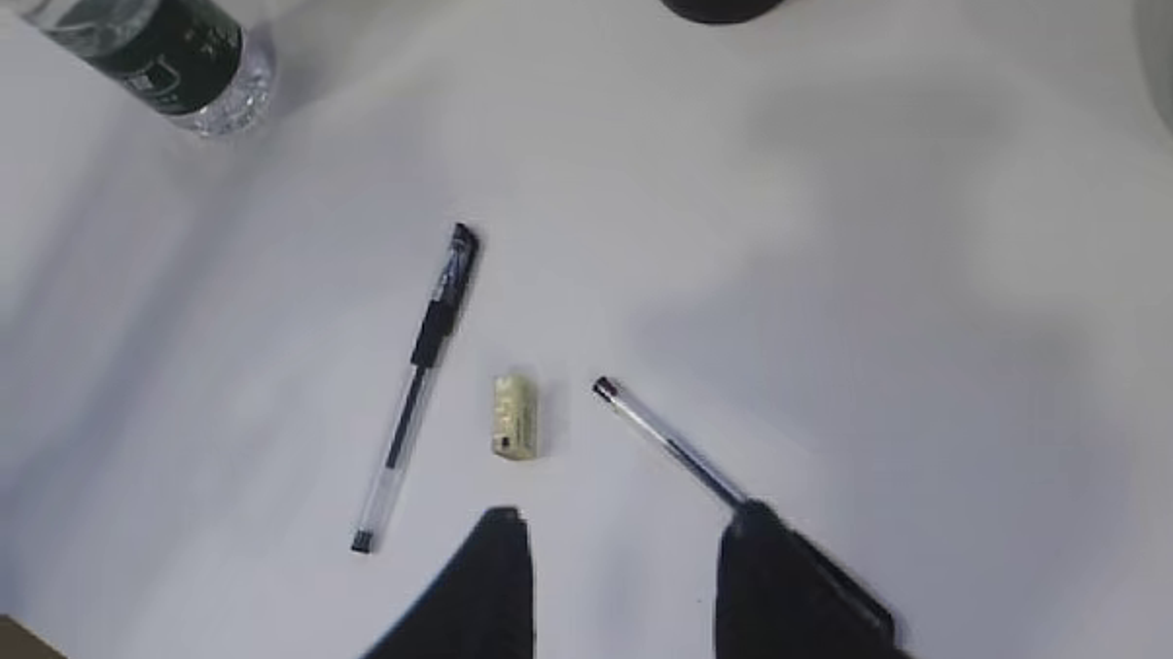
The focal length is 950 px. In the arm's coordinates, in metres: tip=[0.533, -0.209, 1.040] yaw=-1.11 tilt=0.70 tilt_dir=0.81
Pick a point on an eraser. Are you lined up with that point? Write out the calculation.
Eraser: at (516, 416)
Going straight down, the gripper lands at: (794, 539)
Offset right in the picture ≈ -0.109 m
Offset up in the picture ≈ 0.051 m
Picture right, in the arm's axes = (cos(yaw), sin(yaw)) = (cos(-1.11), sin(-1.11)) = (0.445, -0.896)
Picture up, in the arm's axes = (-sin(yaw), cos(yaw)) = (0.896, 0.445)
Move = offset right × picture right + offset up × picture up = -0.109 × (0.445, -0.896) + 0.051 × (0.896, 0.445) = (-0.003, 0.120) m
Target = tip + move = (0.533, -0.209) + (-0.003, 0.120) = (0.530, -0.089) m
Distance to move = √((-0.003)² + 0.120²) = 0.120 m
Lined up (within 0.02 m)? 0.120 ≥ 0.02, so no
